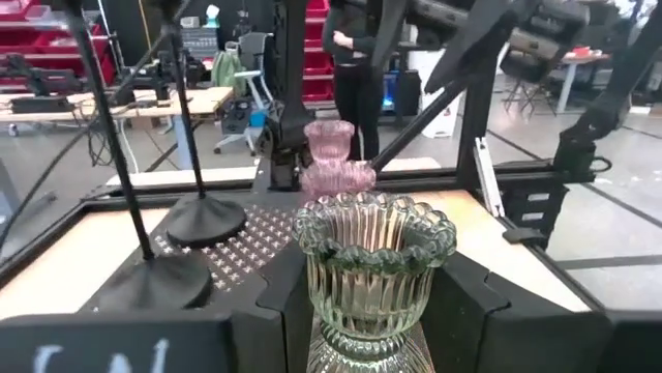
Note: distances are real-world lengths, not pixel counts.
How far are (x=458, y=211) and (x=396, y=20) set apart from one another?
0.453 m

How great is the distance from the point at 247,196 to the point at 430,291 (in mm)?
298

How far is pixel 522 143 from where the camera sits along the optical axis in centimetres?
314.3

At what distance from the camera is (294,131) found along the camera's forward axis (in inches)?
22.57

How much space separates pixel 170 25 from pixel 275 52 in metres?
0.310

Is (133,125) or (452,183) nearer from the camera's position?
(452,183)

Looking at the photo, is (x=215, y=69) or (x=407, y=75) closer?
(x=215, y=69)

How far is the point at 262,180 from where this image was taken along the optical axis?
65.9 cm

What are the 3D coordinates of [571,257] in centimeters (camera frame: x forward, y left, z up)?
(178.2, -127.7, -36.2)

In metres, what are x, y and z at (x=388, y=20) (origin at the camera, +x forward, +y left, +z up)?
(0.217, -0.036, 0.111)

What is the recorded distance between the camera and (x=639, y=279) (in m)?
1.626

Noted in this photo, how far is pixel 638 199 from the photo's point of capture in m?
2.365

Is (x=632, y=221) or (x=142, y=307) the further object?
(x=632, y=221)

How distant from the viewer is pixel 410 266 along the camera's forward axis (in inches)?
2.52

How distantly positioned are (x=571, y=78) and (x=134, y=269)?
5228 mm

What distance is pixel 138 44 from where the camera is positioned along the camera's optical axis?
13.752ft

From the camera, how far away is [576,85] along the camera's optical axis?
430.2 cm

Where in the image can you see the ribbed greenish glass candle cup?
[373,263]
